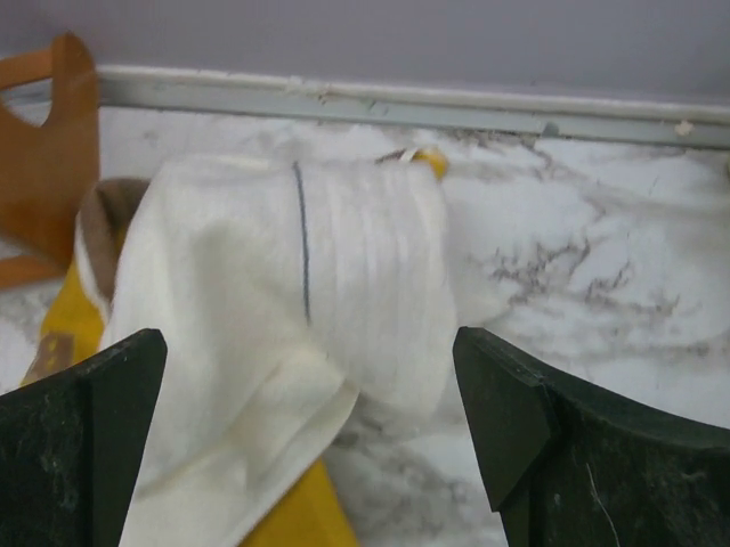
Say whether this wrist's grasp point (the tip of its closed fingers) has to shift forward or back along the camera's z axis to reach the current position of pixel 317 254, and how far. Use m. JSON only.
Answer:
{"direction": "forward", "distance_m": 0.066}

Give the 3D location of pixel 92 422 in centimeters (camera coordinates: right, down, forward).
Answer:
(-5.7, 3.1, 9.9)

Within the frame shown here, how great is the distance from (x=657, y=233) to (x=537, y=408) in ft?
0.862

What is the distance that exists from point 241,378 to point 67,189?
7.21 inches

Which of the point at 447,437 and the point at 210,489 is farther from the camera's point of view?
the point at 447,437

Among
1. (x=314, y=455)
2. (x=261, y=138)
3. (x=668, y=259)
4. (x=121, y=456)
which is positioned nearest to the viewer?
(x=121, y=456)

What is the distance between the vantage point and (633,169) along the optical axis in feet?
1.059

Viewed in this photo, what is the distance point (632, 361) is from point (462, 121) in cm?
18.3

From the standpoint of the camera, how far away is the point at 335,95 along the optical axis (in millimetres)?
355

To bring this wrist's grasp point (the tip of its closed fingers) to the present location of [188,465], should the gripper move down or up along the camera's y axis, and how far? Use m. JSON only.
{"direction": "down", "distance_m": 0.072}

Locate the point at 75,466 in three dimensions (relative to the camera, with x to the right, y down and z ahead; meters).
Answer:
(-0.056, 0.038, 0.092)

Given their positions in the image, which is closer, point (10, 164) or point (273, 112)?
point (10, 164)

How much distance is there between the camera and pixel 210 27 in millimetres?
327

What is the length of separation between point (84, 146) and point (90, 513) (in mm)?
308

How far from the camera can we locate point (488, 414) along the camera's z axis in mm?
122

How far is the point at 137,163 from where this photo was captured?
349 millimetres

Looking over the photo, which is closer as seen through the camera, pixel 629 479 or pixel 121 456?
pixel 629 479

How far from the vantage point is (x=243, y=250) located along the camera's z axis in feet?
0.701

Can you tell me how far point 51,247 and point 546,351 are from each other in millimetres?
296

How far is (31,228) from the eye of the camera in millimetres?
262

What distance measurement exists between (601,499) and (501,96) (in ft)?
1.034

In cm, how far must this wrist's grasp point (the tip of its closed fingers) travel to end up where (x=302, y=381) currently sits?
10.8

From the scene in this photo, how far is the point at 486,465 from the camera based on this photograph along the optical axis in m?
0.124

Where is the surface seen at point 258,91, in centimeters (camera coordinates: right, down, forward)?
(-7.9, -13.4, 36.1)

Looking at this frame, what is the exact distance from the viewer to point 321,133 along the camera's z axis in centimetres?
34.7

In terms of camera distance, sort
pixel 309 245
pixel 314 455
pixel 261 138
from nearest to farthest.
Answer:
pixel 309 245 → pixel 314 455 → pixel 261 138

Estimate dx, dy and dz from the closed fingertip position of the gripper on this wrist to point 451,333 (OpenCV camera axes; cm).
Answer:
(5.5, 0.8, 7.9)
